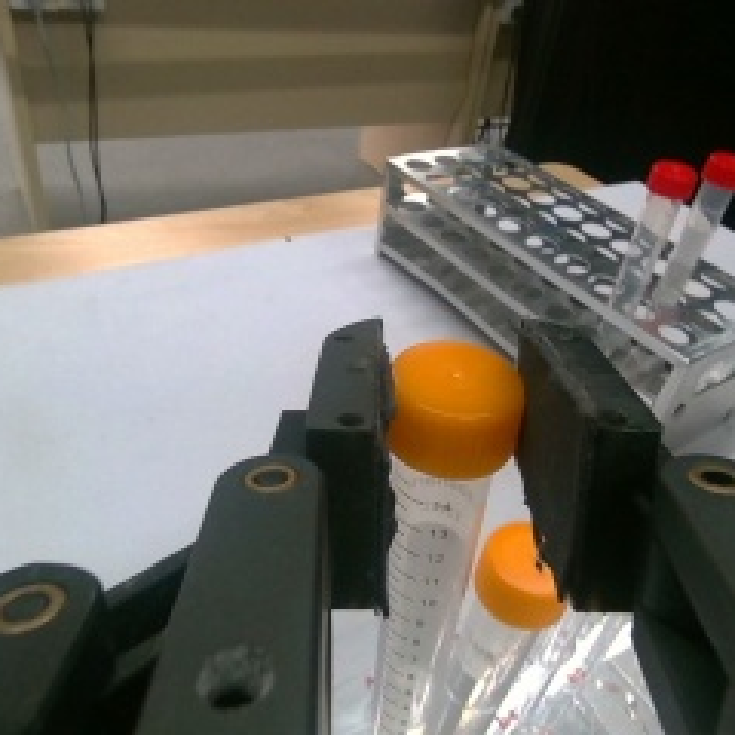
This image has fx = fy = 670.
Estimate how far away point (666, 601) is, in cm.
7.2
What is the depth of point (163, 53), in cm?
144.1
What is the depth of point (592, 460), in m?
0.073
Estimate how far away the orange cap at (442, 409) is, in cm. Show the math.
Real span ≈ 1.7 cm
Opposite edges: (397, 407), (519, 413)
Span in pixels = sqrt((519 - 397)^2 + (413 - 407)^2) = 122 px
Depth = focal length * real span / span in pixels = 670 * 1.7 / 122 = 9.3 cm
